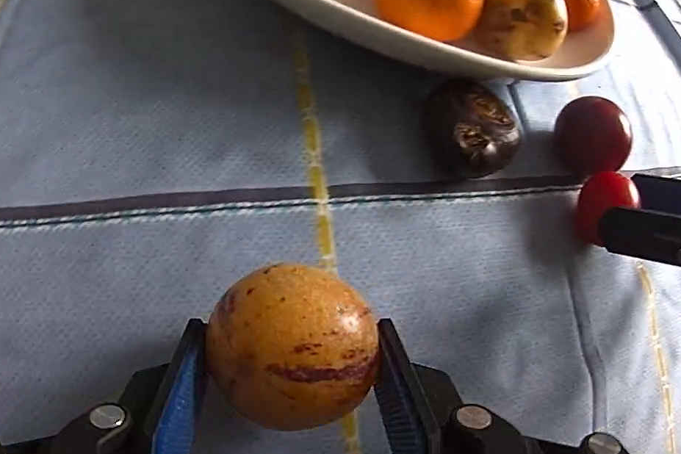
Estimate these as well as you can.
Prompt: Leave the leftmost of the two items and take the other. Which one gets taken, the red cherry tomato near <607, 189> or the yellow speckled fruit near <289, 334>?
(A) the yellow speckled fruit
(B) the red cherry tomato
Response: (B) the red cherry tomato

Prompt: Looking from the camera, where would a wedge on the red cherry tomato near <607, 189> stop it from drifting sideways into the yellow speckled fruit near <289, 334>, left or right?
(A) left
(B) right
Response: (A) left

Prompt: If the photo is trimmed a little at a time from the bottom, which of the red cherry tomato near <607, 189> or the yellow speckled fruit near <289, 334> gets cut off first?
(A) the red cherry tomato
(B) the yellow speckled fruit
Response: (B) the yellow speckled fruit

